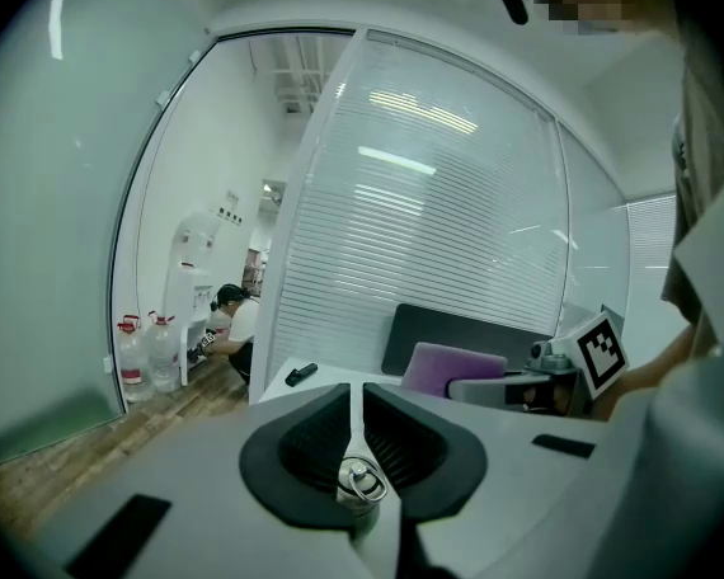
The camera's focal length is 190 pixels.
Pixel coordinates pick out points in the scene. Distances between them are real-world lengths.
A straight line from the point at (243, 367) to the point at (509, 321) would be 1.659 m long.
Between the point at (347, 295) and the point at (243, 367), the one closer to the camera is the point at (347, 295).
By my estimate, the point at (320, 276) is 0.615 m from the camera.
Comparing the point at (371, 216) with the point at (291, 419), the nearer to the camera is the point at (291, 419).
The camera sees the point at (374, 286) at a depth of 0.635 m.
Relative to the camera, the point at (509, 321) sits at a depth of 0.699 m.
